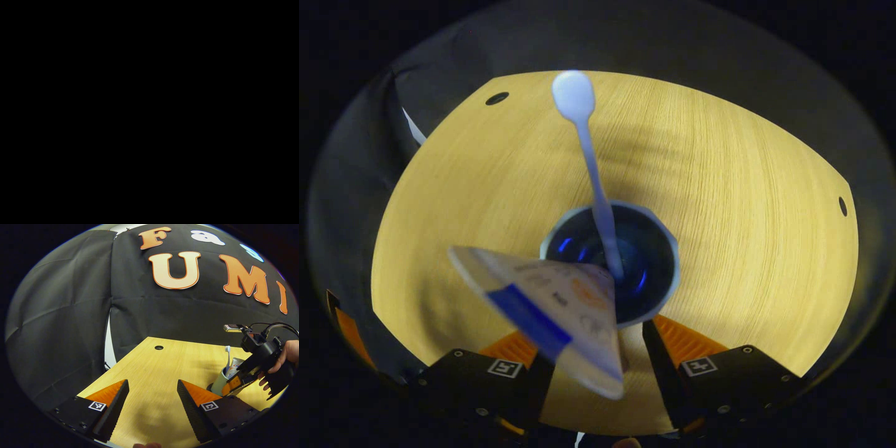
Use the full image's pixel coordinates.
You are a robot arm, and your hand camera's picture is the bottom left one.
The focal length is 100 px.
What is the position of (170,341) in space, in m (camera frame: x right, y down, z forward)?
(0.159, 0.049, 0.726)

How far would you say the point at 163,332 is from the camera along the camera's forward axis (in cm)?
75.1

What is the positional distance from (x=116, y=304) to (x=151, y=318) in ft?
0.986

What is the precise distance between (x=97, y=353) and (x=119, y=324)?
1.035 feet

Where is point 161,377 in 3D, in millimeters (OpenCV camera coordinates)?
(48, 197, 382)

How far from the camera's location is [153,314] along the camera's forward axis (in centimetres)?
72.4

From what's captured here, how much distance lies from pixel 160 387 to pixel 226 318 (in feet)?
1.936

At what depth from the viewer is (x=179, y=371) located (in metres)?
0.414

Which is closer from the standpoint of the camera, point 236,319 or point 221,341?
point 236,319

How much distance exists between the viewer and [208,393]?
0.086 meters

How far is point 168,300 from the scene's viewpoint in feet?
2.058

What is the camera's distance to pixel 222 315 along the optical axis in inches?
19.38

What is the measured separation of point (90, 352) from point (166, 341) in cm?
55.6

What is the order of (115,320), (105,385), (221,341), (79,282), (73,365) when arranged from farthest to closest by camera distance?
(115,320)
(221,341)
(73,365)
(79,282)
(105,385)

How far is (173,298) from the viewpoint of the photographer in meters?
0.603

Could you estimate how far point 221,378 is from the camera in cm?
23.7

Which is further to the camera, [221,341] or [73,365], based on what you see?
[221,341]

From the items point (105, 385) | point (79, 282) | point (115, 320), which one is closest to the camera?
point (105, 385)

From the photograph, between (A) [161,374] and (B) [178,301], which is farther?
(B) [178,301]

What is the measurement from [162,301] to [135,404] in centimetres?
67.6

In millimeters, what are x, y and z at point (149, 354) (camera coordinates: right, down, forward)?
(0, 126, 572)

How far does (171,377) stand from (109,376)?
275 mm

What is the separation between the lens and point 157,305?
677 millimetres
